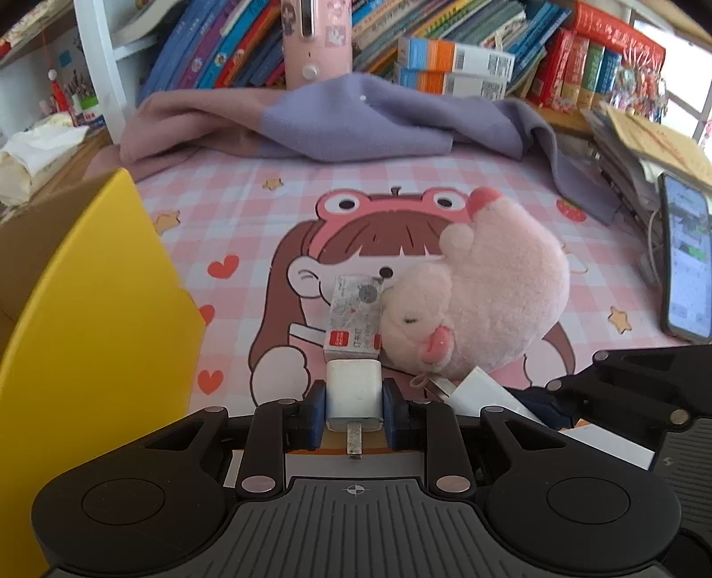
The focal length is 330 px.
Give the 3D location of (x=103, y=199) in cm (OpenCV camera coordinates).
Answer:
(-9.8, -4.2, 9.6)

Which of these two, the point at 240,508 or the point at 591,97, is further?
the point at 591,97

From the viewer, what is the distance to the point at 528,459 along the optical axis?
6.2cm

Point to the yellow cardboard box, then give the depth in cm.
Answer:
(89, 311), 9.1 cm

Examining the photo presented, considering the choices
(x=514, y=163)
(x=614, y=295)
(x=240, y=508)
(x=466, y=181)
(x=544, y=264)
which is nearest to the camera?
(x=240, y=508)

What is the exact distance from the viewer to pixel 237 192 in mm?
290

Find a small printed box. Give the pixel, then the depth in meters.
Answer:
(353, 320), 0.188 meters

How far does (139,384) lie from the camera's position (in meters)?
0.123

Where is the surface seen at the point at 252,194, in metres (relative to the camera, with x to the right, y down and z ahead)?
(-0.098, -0.106, 0.288)

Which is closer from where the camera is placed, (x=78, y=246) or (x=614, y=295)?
(x=78, y=246)

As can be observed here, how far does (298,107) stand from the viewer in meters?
0.274

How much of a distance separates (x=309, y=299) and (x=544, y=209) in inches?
9.67

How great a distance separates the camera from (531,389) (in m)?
0.133

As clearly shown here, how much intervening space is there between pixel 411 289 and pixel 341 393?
58 mm

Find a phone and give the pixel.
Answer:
(687, 262)

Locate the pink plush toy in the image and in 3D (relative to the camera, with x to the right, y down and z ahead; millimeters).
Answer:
(480, 293), at (56, -6, 143)

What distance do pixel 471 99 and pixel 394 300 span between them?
0.304m

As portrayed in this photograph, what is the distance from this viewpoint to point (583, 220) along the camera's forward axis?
278 mm

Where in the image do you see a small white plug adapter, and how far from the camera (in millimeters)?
[353, 391], 134 millimeters

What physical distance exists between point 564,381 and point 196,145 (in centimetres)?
43.4

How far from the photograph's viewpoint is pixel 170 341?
0.155m

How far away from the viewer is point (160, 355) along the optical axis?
14.4cm
